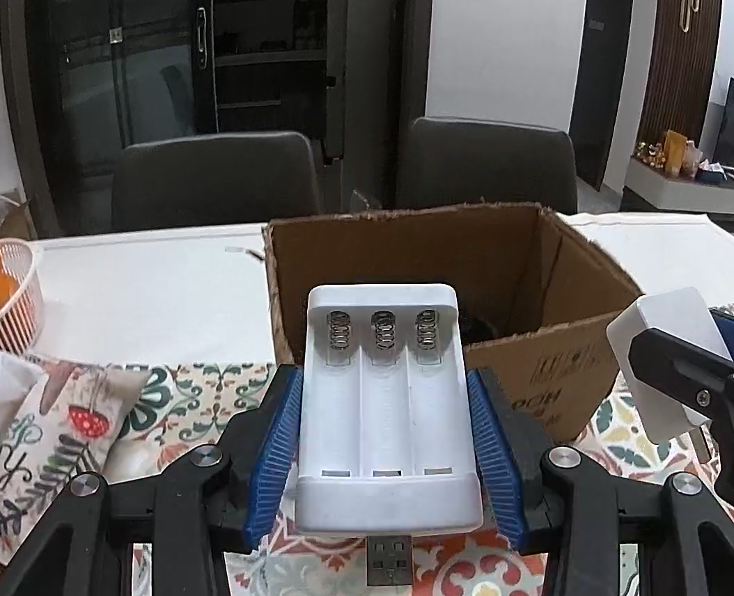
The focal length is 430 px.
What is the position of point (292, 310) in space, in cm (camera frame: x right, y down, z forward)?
(-6.0, 1.1, 34.1)

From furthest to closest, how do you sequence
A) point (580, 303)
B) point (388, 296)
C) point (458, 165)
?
point (458, 165) > point (580, 303) > point (388, 296)

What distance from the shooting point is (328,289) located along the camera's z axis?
131 mm

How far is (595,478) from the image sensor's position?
0.227 ft

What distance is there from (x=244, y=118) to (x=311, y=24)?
2.880 ft

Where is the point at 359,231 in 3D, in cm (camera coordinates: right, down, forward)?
(-0.6, -4.9, 31.3)

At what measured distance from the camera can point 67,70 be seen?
1.12 metres

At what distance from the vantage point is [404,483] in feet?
0.32

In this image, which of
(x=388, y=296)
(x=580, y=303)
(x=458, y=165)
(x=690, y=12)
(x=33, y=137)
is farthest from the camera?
(x=690, y=12)

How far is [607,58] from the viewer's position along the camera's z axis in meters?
2.38

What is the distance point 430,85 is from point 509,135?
62.7 centimetres

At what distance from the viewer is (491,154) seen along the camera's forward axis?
79.2 centimetres

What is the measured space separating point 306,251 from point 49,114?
63.60 inches

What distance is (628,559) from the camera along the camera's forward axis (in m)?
0.23

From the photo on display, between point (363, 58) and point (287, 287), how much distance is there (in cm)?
138.6

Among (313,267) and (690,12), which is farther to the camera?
(690,12)

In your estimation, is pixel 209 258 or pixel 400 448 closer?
pixel 400 448

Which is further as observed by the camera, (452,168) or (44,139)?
(44,139)

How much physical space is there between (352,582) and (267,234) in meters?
0.24

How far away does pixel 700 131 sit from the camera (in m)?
2.21

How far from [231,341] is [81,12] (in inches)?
58.60

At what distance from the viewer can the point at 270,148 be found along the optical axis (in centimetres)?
65.3

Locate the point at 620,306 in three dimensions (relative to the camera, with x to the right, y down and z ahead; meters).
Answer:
(0.176, 0.009, 0.260)
